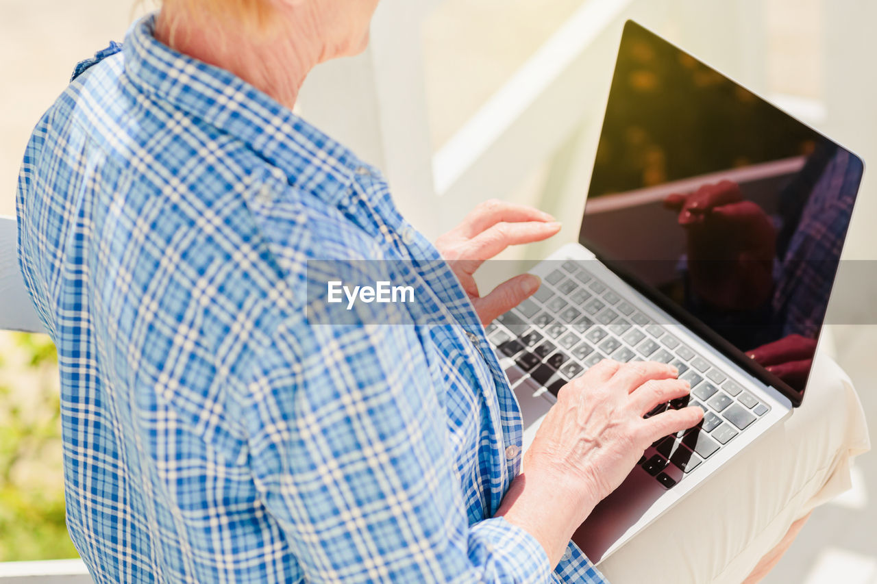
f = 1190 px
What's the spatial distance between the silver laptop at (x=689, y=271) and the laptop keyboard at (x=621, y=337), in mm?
83 mm or so.
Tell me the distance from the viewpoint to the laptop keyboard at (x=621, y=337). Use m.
Looks like 1.054 m.
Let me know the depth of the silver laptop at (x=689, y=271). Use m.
Looks like 1.038 m.
